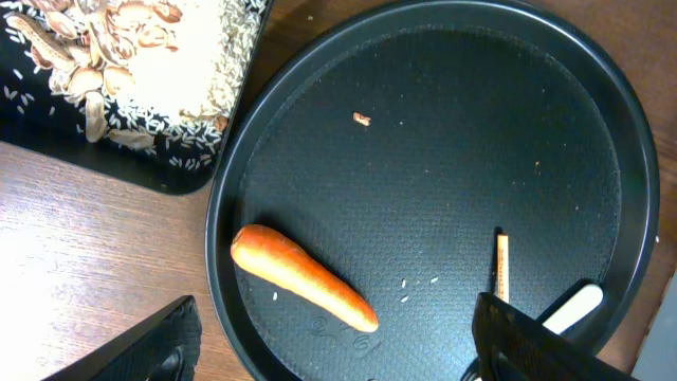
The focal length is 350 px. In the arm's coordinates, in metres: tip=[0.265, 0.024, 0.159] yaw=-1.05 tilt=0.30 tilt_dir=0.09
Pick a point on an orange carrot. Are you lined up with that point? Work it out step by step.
Orange carrot: pixel (267, 254)
Spot straight below the gripper: (310, 196)
Gap right in the image ≈ -0.032 m
Gap up in the image ≈ -0.036 m
Image right, in the arm's axes = (cos(yaw), sin(yaw)) = (cos(-1.05), sin(-1.05)) = (0.498, -0.867)
Image up, in the arm's axes = (-sin(yaw), cos(yaw)) = (0.867, 0.498)
Move = gap right × image right + gap up × image up = -0.032 × (0.498, -0.867) + (-0.036) × (0.867, 0.498) = (-0.047, 0.010) m
Target = tip + move = (0.265, 0.024) + (-0.047, 0.010) = (0.218, 0.034) m
Length of the move = √((-0.047)² + 0.010²) = 0.048 m
Lined up (within 0.02 m)? 0.048 ≥ 0.02, so no
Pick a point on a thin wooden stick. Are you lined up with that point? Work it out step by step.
Thin wooden stick: pixel (504, 253)
Spot straight below the gripper: (310, 196)
Gap right in the image ≈ 0.162 m
Gap up in the image ≈ -0.053 m
Image right, in the arm's axes = (cos(yaw), sin(yaw)) = (cos(-1.05), sin(-1.05)) = (0.498, -0.867)
Image up, in the arm's axes = (-sin(yaw), cos(yaw)) = (0.867, 0.498)
Move = gap right × image right + gap up × image up = 0.162 × (0.498, -0.867) + (-0.053) × (0.867, 0.498) = (0.035, -0.167) m
Target = tip + move = (0.265, 0.024) + (0.035, -0.167) = (0.300, -0.143) m
Length of the move = √(0.035² + (-0.167)²) = 0.171 m
Lined up (within 0.02 m)? 0.171 ≥ 0.02, so no
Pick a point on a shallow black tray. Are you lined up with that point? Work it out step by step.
Shallow black tray: pixel (34, 131)
Spot straight below the gripper: (310, 196)
Gap right in the image ≈ -0.174 m
Gap up in the image ≈ 0.047 m
Image right, in the arm's axes = (cos(yaw), sin(yaw)) = (cos(-1.05), sin(-1.05)) = (0.498, -0.867)
Image up, in the arm's axes = (-sin(yaw), cos(yaw)) = (0.867, 0.498)
Move = gap right × image right + gap up × image up = -0.174 × (0.498, -0.867) + 0.047 × (0.867, 0.498) = (-0.046, 0.174) m
Target = tip + move = (0.265, 0.024) + (-0.046, 0.174) = (0.219, 0.198) m
Length of the move = √((-0.046)² + 0.174²) = 0.180 m
Lined up (within 0.02 m)? 0.180 ≥ 0.02, so no
